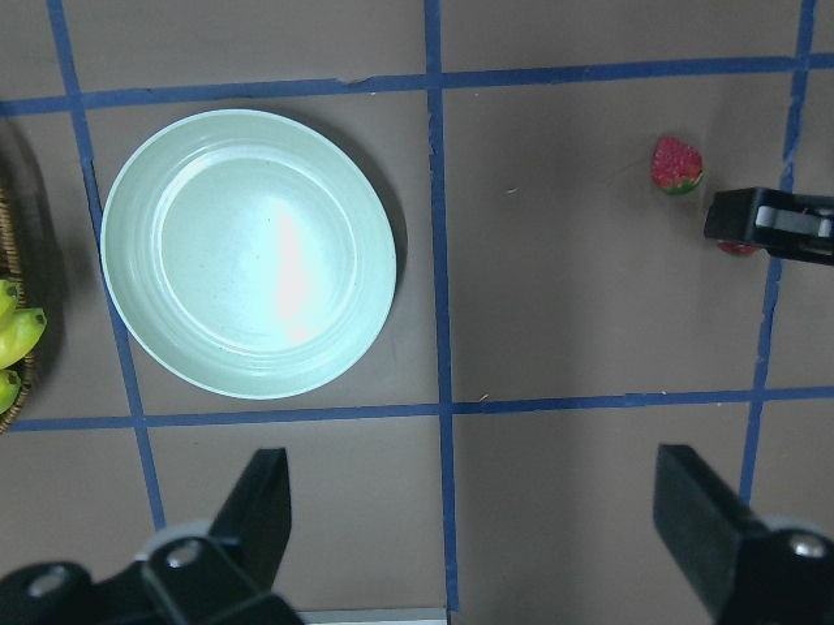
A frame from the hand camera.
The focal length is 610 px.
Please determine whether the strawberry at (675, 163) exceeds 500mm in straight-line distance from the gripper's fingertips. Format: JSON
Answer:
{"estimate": false}
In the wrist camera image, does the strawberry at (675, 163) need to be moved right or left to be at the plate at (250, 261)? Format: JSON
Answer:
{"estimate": "left"}
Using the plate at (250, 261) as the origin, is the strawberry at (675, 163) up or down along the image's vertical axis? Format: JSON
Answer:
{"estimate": "up"}
